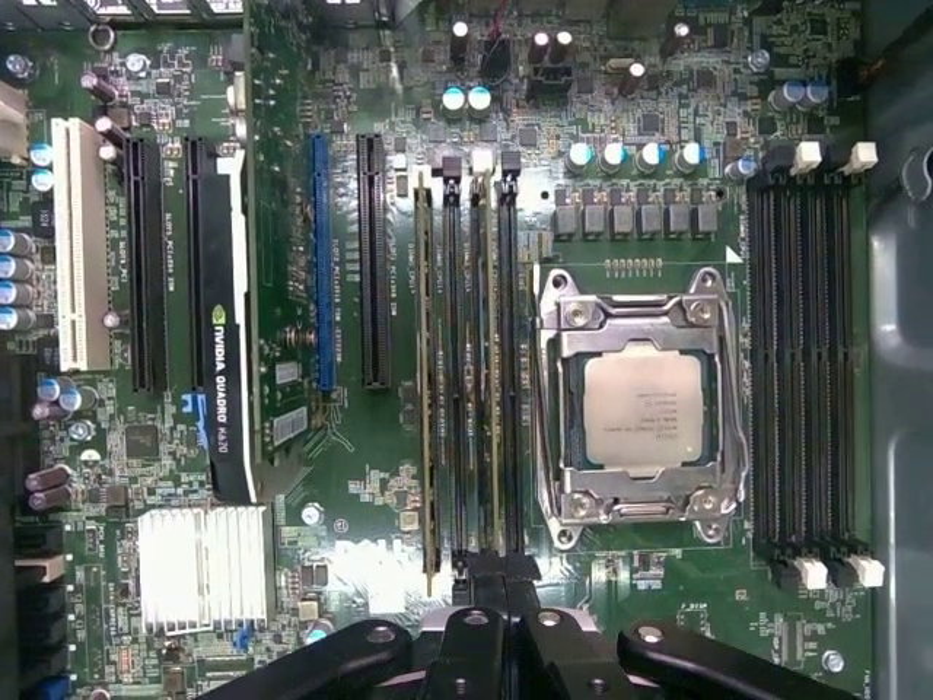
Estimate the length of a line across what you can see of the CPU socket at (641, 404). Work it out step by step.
True span ≈ 8.2 cm
Edge pixels: (641, 296), (641, 521)
Span in pixels = 521 − 296 = 225 px
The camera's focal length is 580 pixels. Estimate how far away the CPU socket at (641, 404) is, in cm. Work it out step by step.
Distance from the camera = focal length × true span / span in pixels = 580 × 8.2 / 225 = 21.1 cm
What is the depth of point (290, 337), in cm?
16.4
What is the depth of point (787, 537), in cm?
21.3
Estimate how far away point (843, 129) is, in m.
0.217
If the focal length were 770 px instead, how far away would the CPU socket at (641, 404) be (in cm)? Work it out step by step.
Distance from the camera = focal length × true span / span in pixels = 770 × 8.2 / 225 = 28.1 cm
